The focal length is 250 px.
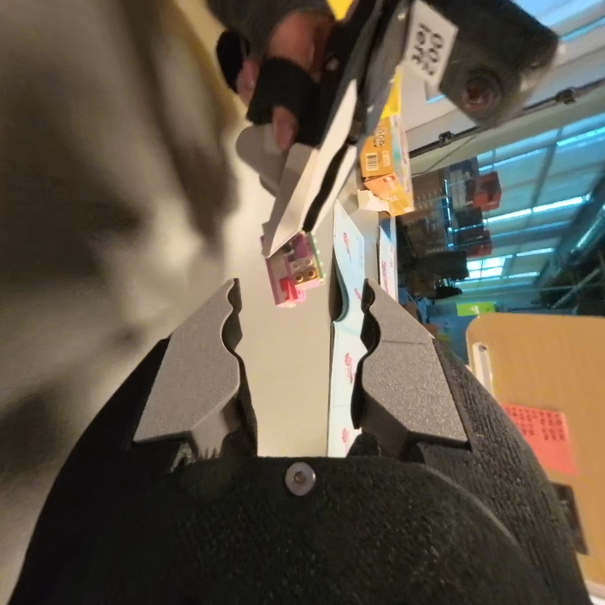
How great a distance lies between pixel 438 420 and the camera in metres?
0.065

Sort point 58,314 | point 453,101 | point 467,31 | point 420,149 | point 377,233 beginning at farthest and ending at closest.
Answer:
point 420,149
point 377,233
point 453,101
point 467,31
point 58,314

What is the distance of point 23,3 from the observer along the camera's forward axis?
4.20 inches

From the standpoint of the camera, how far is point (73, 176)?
11.5 cm

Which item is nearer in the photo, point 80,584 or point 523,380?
point 80,584

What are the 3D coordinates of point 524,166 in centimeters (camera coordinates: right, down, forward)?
(318.4, -195.0, 364.0)

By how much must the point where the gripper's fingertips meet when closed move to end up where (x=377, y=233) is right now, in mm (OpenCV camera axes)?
(168, -142, 414)

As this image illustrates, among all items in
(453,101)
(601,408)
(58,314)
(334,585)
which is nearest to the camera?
(334,585)

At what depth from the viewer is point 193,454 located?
63mm

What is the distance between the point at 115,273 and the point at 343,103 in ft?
0.474

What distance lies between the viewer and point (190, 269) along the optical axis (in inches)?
6.33

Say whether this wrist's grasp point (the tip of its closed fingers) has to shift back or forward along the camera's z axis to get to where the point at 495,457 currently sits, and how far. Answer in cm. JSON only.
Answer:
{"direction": "back", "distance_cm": 9.6}

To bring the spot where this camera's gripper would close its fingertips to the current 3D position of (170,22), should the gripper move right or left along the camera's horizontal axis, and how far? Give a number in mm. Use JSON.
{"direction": "left", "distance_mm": 86}

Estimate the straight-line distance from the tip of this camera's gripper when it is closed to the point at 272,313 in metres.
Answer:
0.081

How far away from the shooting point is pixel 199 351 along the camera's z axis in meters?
0.086

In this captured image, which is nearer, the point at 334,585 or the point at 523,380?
the point at 334,585

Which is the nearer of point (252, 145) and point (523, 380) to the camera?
point (252, 145)

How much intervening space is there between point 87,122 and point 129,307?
0.090 m

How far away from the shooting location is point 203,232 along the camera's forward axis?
0.172 metres

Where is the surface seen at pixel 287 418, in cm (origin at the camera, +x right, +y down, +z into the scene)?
(-1.4, 10.5, 22.9)

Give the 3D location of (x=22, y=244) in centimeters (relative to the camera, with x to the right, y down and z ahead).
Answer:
(-10.9, -2.3, 9.9)

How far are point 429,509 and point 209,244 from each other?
0.175 meters

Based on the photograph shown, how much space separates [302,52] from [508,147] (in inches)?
183.49

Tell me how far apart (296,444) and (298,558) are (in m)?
0.217

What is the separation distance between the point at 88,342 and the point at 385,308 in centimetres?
13.1

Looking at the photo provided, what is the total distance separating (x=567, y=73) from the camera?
2.422m

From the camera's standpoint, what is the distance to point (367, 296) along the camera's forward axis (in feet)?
0.403
